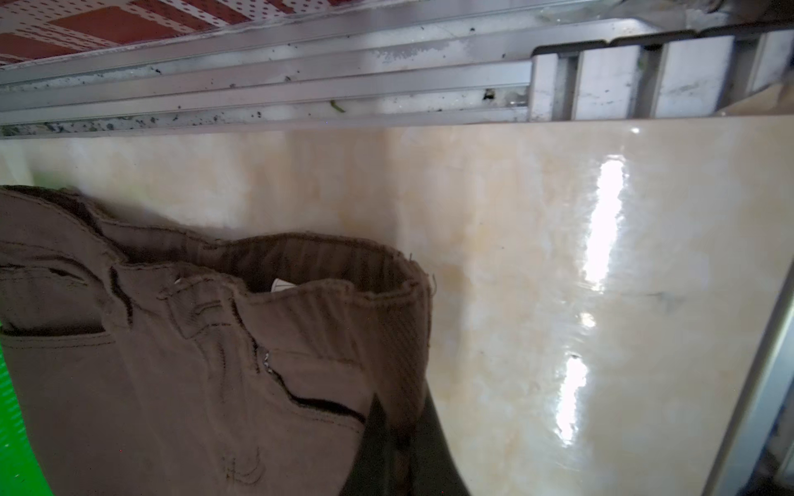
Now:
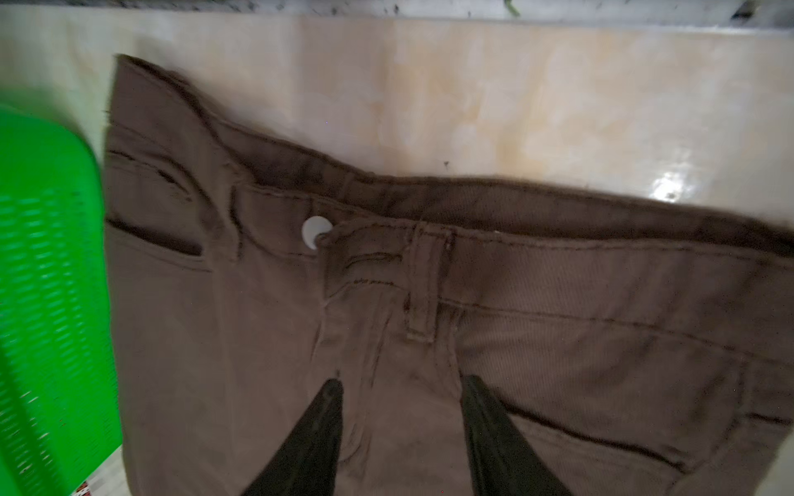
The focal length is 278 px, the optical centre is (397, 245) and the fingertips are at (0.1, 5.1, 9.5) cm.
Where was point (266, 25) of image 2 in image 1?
[157, 142]
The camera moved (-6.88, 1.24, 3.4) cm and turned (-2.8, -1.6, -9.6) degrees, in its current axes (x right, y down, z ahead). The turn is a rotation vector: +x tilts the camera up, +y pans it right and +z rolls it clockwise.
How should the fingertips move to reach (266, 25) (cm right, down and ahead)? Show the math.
In image 1: (157, 142)
Lens distortion: small
With the camera's turn undone = (157, 142) rotated by (2.8, 1.6, 9.6) degrees = (186, 91)
Parallax in x = 186 - 266 = -80 px
Pixels from centre = 186 - 397 = -211 px
Depth = (focal length * move right - pixels from centre * move ahead) / parallax = (278 * (-6.88) - (-211) * 3.4) / (-80) = (-1912.64 - (-717.4)) / (-80) = -1195.24 / (-80) = 14.9 cm
Right of the camera: about -7.0 cm
Down from the camera: about -11.0 cm
From the fingertips = (right, down, depth) - fingertips = (-7.0, -11.0, 14.9) - (0.1, 5.1, 9.5) = (-7.1, -16.1, 5.4) cm
If I closed now, would that point be between the fingertips? no
